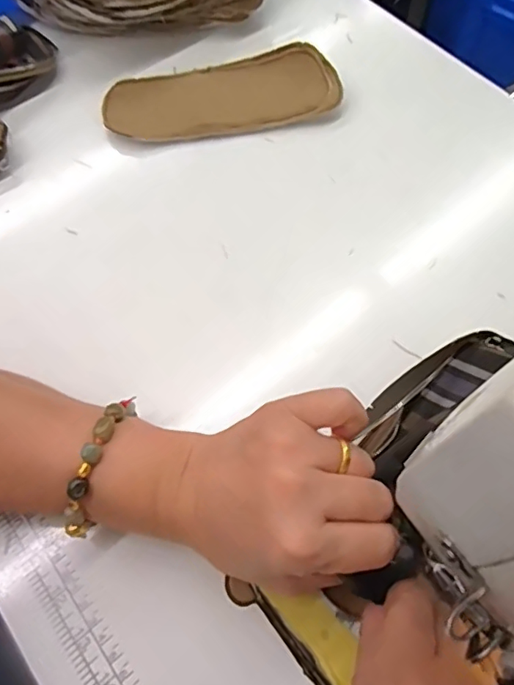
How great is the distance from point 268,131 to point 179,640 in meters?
0.372

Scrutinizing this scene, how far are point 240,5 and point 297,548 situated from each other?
47.0 centimetres

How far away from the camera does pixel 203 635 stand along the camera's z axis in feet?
0.924

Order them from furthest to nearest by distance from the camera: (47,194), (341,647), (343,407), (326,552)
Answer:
1. (47,194)
2. (341,647)
3. (343,407)
4. (326,552)

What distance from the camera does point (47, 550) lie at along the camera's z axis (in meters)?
0.296

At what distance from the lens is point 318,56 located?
45.4cm

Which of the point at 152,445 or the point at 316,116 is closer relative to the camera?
the point at 152,445

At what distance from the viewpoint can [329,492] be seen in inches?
9.05

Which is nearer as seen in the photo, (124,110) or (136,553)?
(136,553)

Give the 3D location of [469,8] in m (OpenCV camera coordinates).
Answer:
(0.408, -0.643, 1.019)

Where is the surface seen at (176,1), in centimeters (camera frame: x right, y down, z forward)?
(-7.1, -29.7, 45.5)

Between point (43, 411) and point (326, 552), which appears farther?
point (43, 411)

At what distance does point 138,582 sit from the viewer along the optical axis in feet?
0.959

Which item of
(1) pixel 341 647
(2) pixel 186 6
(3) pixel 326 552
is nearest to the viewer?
(3) pixel 326 552

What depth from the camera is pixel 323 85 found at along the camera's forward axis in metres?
0.447

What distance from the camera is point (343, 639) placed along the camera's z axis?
0.918 feet

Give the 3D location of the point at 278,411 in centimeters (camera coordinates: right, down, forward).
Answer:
(1.0, 3.3, 25.6)

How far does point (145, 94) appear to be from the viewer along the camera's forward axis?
0.446 m

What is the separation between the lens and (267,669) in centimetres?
27.6

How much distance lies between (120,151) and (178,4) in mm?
151

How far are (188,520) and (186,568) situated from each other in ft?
0.176

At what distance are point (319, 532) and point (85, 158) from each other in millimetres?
343

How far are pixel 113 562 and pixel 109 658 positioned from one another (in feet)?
0.152
